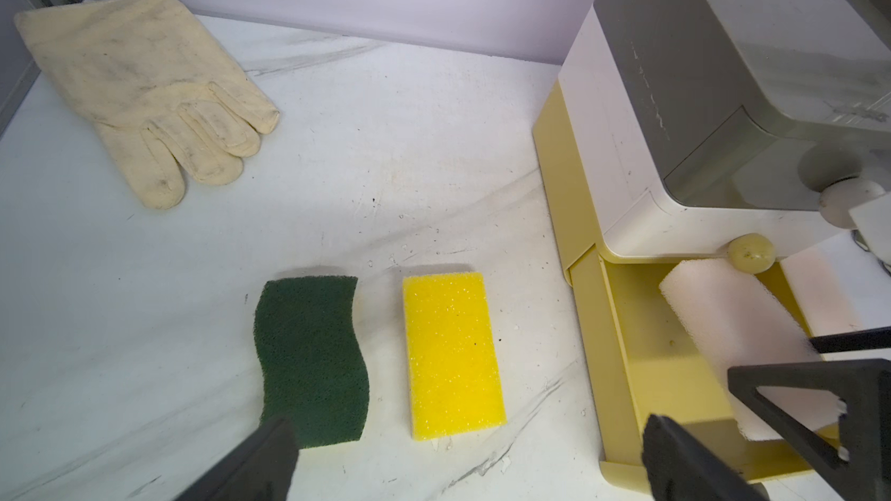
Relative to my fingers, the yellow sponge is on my left.
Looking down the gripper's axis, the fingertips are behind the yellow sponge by 14.5 cm.
